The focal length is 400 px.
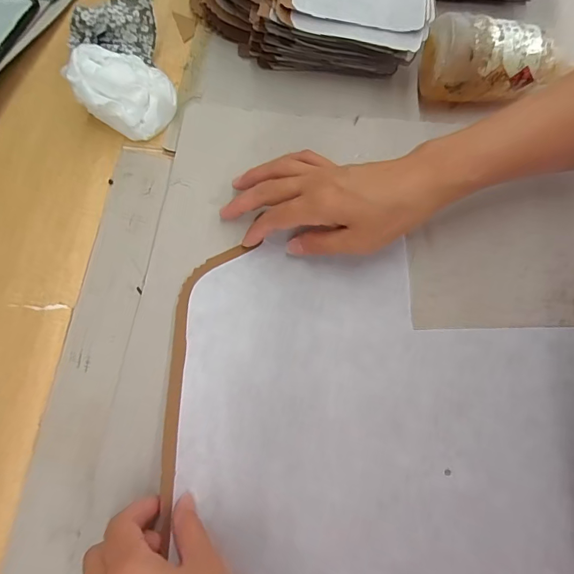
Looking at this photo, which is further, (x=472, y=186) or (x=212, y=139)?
(x=212, y=139)

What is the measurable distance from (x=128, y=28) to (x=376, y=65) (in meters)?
0.239

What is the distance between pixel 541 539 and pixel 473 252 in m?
0.209

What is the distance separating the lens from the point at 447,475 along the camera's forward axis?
280 millimetres

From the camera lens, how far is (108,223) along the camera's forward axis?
1.145 ft

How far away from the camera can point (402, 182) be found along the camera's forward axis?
0.276 meters

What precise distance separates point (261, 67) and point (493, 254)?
0.933 ft

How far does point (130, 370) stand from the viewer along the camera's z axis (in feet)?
1.053

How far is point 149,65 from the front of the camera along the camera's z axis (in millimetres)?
369

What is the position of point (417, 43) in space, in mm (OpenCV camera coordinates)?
(112, -208, 340)

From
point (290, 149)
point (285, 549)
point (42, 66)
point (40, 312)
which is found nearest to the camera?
point (285, 549)

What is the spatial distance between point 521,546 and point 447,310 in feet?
0.543

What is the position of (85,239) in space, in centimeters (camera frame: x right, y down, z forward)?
(-17.4, -4.1, 34.5)

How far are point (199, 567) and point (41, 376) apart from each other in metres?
0.192

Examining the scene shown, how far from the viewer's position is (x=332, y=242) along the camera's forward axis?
0.299 m

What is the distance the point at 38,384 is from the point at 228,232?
0.193 m

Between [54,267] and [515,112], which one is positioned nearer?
[515,112]

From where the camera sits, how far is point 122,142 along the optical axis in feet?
1.232

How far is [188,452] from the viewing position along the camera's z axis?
292mm

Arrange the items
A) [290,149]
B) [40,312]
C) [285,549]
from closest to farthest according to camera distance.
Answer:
[285,549] → [40,312] → [290,149]

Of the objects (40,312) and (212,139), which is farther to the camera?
(212,139)

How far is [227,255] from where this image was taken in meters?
0.340

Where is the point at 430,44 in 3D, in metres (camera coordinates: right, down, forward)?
(0.127, -0.215, 0.353)
